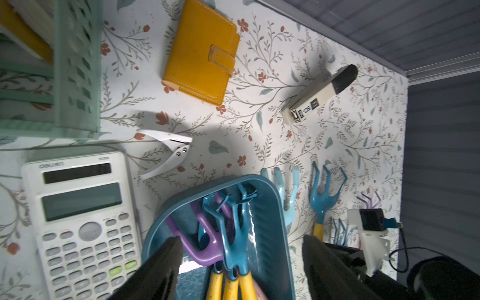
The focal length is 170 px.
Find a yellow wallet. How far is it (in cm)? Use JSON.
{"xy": [200, 64], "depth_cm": 20.6}
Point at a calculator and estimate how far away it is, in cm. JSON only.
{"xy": [79, 192], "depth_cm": 16.3}
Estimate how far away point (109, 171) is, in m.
0.173
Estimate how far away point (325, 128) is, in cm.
35.3
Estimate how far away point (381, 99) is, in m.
0.455
